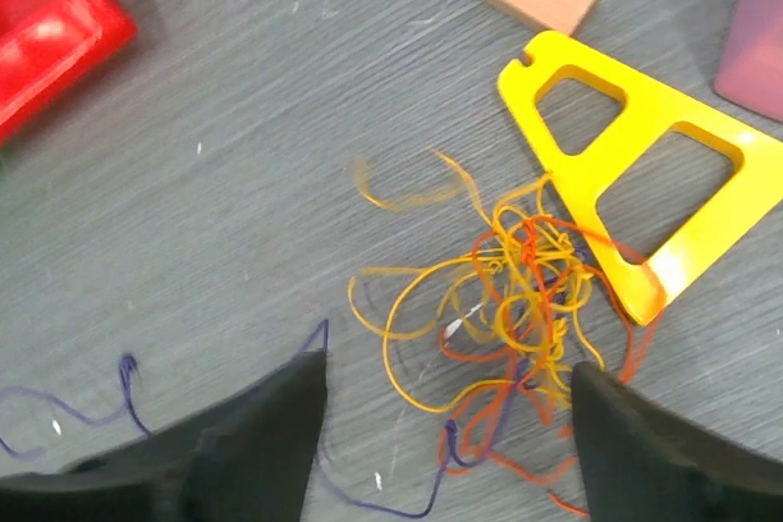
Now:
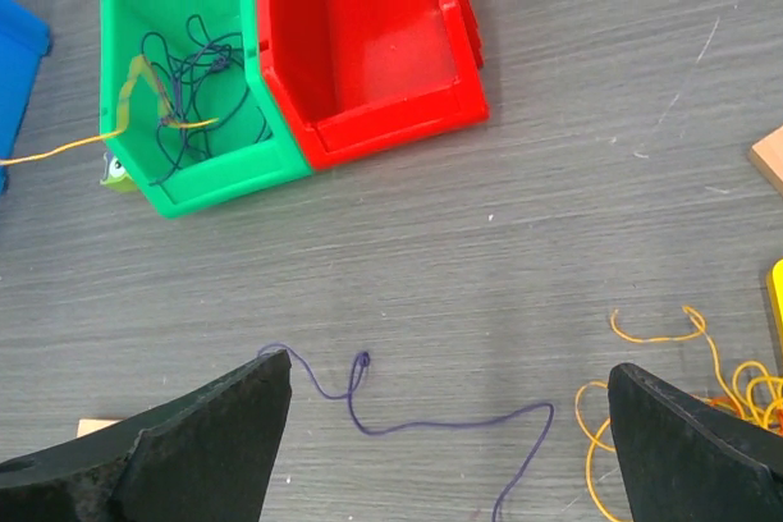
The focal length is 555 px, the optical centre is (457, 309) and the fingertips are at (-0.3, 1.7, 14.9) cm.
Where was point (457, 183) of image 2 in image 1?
[148, 122]
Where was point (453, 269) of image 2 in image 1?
[183, 221]
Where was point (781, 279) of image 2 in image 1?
[509, 91]
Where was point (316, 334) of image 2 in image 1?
[66, 357]
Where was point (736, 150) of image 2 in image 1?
out of view
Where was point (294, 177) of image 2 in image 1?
out of view
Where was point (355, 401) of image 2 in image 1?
[138, 410]
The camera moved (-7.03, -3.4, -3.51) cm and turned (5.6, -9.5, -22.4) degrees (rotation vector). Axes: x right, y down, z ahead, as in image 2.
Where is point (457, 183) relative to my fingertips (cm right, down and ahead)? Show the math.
Same point in image 1: (148, 122)
Lens distortion: small
With the camera's turn undone = (148, 122) rotated by (-5.6, 9.5, 22.4) degrees = (339, 113)
Parallax in x = 339 - 457 = -118 px
Pixels from centre = 339 - 457 = -118 px
Depth = (focal length · move right - pixels from centre · move ahead) / parallax = (555 · (-7.03) - (-118) · (-3.51)) / (-118) = (-3901.65 - 414.18) / (-118) = -4315.83 / (-118) = 36.6 cm
Right of the camera = (x - centre x) · depth / focal length = (457 - 457) · 36.6 / 555 = 0.0 cm
Down from the camera = (y - centre y) · depth / focal length = (183 - 309) · 36.6 / 555 = -8.3 cm
Offset = (right, down, depth) - fingertips = (0.0, -8.3, 36.6) - (-0.3, 1.7, 14.9) = (0.3, -10.0, 21.7) cm
If I closed now, would that point be between the fingertips? no
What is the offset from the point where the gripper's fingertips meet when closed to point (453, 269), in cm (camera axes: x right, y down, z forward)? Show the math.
Same point in image 1: (183, 221)
Lens distortion: small
With the camera's turn undone = (183, 221) rotated by (-5.6, 9.5, 22.4) degrees = (330, 205)
Parallax in x = 330 - 453 = -123 px
Pixels from centre = 330 - 457 = -127 px
Depth = (focal length · move right - pixels from centre · move ahead) / parallax = (555 · (-7.03) - (-127) · (-3.51)) / (-123) = (-3901.65 - 445.77) / (-123) = -4347.42 / (-123) = 35.3 cm
Right of the camera = (x - centre x) · depth / focal length = (453 - 457) · 35.3 / 555 = -0.3 cm
Down from the camera = (y - centre y) · depth / focal length = (269 - 309) · 35.3 / 555 = -2.5 cm
Offset = (right, down, depth) - fingertips = (-0.3, -2.5, 35.3) - (-0.3, 1.7, 14.9) = (0.0, -4.2, 20.4) cm
If I closed now, would that point be between the fingertips? no
